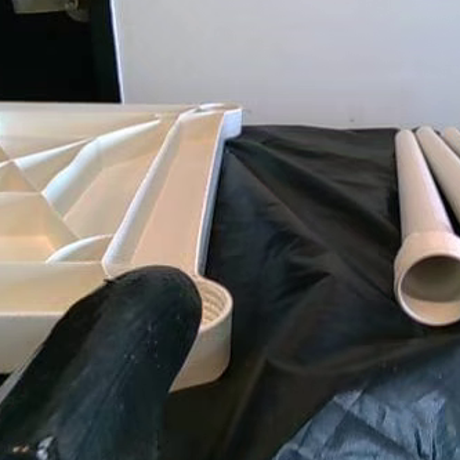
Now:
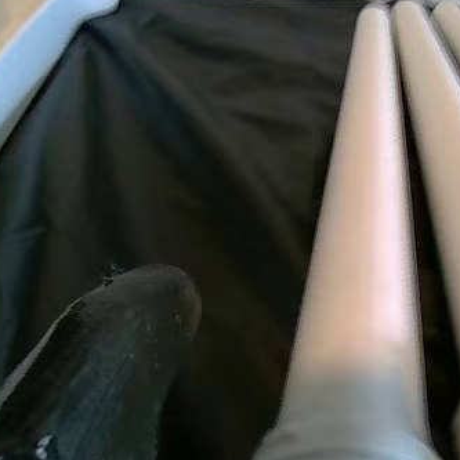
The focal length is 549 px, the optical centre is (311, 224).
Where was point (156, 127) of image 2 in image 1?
[299, 184]
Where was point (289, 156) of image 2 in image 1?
[371, 195]
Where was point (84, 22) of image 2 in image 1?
[226, 140]
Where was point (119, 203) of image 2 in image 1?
[299, 207]
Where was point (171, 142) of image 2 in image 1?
[310, 189]
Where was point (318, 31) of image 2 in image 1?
[368, 144]
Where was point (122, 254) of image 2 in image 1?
[311, 220]
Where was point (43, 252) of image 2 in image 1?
[279, 217]
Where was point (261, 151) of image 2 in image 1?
[356, 193]
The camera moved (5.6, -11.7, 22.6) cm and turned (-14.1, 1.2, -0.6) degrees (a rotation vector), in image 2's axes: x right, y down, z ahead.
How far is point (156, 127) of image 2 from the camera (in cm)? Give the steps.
Same point in image 1: (299, 184)
Lens distortion: small
Corrected for the turn = (299, 184) rotated by (14.1, -1.2, 0.6) degrees = (288, 43)
Parallax in x = 288 - 156 = 132 px
Pixels from centre = 288 - 311 = -23 px
Depth = (focal length × move right - pixels from centre × move ahead) / parallax = (549 × 5.6 - (-23) × 22.6) / 132 = (3074.4 - (-519.8)) / 132 = 3594.2 / 132 = 27.2 cm
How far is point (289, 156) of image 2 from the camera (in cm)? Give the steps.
Same point in image 1: (371, 195)
Lens distortion: small
Corrected for the turn = (371, 195) rotated by (14.1, -1.2, 0.6) degrees = (363, 56)
Parallax in y = 56 - 156 = -100 px
Pixels from centre = 56 - 224 = -168 px
Depth = (focal length × move down - pixels from centre × move ahead) / parallax = (549 × (-11.7) - (-168) × 22.6) / (-100) = (-6423.3 - (-3796.8)) / (-100) = -2626.5 / (-100) = 26.3 cm
